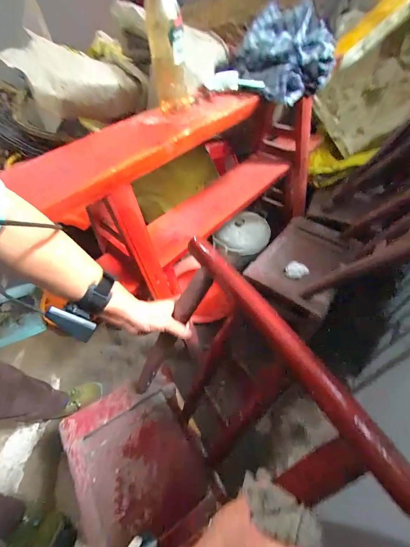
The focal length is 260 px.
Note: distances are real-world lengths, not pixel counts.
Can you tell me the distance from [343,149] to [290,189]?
0.963 ft

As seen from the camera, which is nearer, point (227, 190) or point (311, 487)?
point (311, 487)

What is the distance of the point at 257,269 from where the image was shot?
867mm

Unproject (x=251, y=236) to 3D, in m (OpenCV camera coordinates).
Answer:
(0.195, -0.158, 1.064)

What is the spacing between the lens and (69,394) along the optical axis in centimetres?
86.0

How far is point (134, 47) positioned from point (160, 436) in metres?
0.931

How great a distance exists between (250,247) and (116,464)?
31.98 inches

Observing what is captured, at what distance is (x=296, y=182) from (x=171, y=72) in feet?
2.237

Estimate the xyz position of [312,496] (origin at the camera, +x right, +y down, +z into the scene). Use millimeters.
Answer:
(118, 243, 284)

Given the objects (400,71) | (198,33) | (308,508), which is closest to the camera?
(308,508)

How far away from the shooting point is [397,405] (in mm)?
626

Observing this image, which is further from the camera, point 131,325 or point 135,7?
point 135,7

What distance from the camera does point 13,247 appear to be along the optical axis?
0.294 meters

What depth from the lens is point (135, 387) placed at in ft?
2.054

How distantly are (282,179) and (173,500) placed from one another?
1.037 metres

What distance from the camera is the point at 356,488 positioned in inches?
22.80

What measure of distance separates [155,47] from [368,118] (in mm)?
1125

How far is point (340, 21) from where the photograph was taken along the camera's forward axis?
118.7 cm

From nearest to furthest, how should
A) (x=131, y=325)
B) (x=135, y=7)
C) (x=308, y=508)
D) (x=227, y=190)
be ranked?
(x=308, y=508)
(x=131, y=325)
(x=135, y=7)
(x=227, y=190)

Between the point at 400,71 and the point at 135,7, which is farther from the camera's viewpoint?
the point at 400,71

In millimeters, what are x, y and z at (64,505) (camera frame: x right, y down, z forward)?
(-424, 697, 783)

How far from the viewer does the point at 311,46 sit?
1.770ft

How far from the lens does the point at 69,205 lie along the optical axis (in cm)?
43.2
